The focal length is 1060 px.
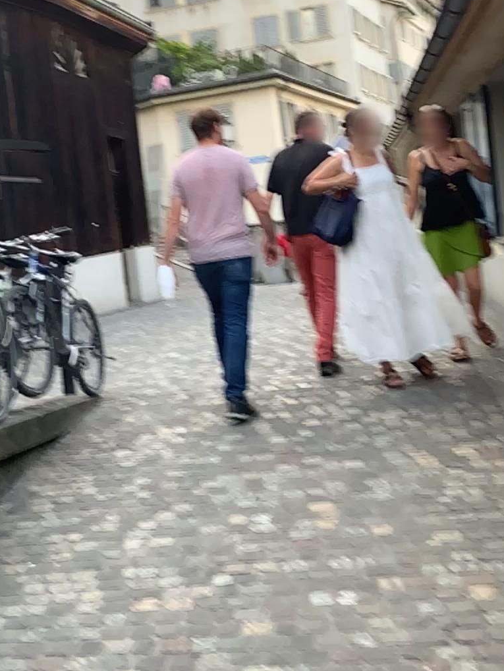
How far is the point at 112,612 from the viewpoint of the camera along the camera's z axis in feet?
12.1

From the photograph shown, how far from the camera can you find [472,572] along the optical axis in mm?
3721

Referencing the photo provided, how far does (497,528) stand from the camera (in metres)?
4.10

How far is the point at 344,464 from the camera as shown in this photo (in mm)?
5093

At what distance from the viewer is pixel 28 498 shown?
4990 mm

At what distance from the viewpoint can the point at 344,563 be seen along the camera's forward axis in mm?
3915

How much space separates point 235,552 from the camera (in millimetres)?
4113

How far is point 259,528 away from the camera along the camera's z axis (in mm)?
4351

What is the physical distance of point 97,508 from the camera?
4.78 m
